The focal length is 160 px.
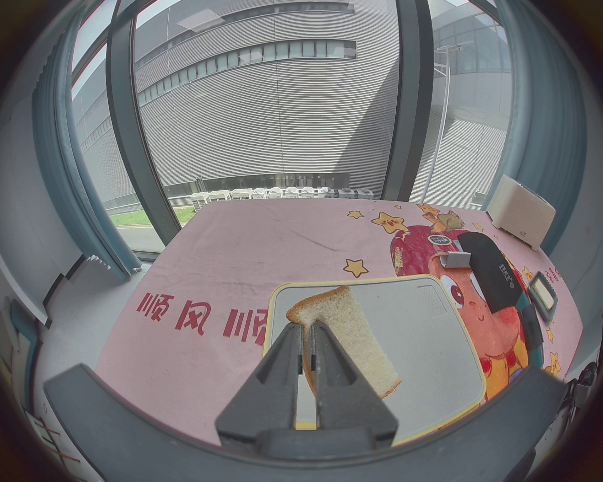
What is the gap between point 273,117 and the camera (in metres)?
0.61

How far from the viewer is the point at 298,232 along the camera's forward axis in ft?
1.05

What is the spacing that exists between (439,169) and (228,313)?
101.9 cm

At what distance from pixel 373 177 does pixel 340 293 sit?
2.696 feet

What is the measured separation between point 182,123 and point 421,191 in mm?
1298

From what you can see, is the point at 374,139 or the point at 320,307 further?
the point at 374,139

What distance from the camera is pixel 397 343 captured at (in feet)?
0.49

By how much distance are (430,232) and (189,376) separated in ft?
1.60

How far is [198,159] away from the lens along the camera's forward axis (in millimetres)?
752

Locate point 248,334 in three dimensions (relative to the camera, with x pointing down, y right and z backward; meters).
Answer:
(0.109, -0.061, -0.173)

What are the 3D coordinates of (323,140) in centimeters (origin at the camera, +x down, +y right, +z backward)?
(-45.2, 9.9, -66.4)

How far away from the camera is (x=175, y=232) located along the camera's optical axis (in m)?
1.05

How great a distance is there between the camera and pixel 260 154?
72.7 cm

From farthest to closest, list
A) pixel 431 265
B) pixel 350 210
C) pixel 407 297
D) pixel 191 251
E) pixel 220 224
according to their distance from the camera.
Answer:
pixel 350 210 → pixel 220 224 → pixel 191 251 → pixel 431 265 → pixel 407 297

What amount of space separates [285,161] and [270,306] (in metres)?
0.72

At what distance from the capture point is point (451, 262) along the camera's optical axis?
0.22m

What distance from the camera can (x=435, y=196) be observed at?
2.390 feet

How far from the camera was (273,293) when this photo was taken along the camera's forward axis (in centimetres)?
21.3

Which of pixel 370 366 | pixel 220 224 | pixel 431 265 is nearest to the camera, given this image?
pixel 370 366

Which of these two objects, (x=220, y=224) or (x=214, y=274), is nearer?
(x=214, y=274)

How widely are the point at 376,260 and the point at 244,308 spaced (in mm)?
214

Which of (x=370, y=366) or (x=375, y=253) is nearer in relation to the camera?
(x=370, y=366)

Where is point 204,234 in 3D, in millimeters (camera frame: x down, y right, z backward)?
(-16, -212, -328)
